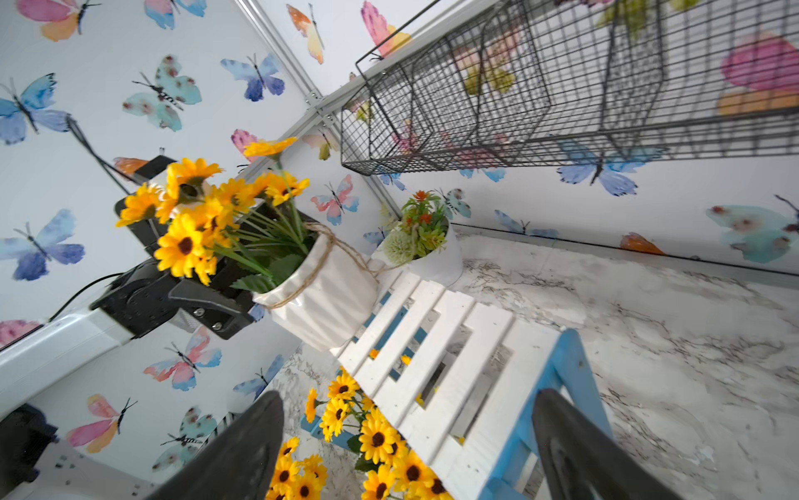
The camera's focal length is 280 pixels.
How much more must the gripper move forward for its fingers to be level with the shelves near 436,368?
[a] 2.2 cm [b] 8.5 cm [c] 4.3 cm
b
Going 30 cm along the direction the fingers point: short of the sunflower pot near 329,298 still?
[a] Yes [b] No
b
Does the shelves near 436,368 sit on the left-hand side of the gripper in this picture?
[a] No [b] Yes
a
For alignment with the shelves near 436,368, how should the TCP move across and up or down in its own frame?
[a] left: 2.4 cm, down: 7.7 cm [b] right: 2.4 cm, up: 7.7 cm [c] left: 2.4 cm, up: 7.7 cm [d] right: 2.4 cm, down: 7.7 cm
d
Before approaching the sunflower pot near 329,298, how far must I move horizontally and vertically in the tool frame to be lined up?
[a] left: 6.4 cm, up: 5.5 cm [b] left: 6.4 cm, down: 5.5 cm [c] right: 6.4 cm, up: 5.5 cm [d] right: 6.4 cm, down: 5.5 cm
b
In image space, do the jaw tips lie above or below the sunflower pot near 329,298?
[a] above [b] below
b
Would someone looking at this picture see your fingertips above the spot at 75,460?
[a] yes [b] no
a
